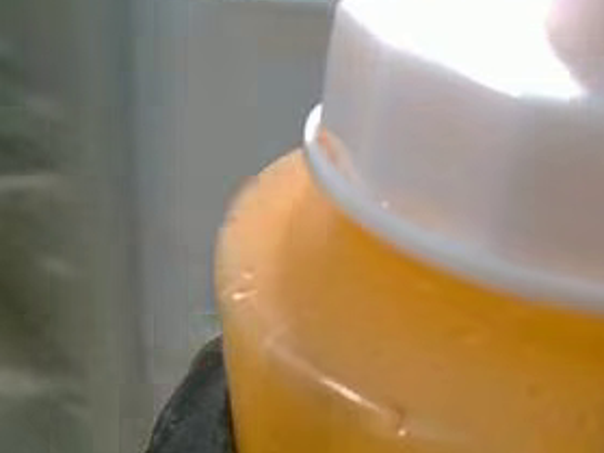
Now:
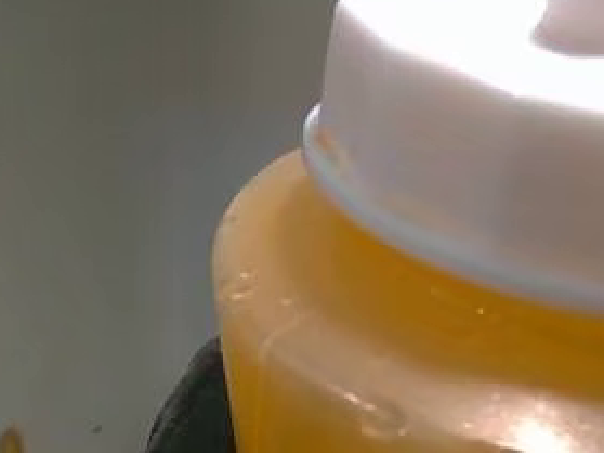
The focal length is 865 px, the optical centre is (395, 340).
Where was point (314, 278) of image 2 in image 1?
moved
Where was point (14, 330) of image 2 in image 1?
[170, 191]
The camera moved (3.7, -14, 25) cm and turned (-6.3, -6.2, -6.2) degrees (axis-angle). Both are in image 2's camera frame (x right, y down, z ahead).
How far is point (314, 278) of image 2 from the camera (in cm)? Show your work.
Same point in image 1: it moved, so can't triangulate
Depth by eye ≈ 5.8 cm
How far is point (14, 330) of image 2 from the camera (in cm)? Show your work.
Same point in image 1: (170, 191)
Lens distortion: small
With the camera's turn undone = (170, 191) rotated by (6.3, 6.2, 6.2) degrees = (285, 76)
Parallax in x = 285 - 14 = 271 px
Pixels from centre = 285 - 395 = -110 px
Depth = (focal length · move right - pixels from centre · move ahead) / parallax = (865 · 3.7 - (-110) · 25) / 271 = (3200.5 - (-2750)) / 271 = 5950.5 / 271 = 22.0 cm
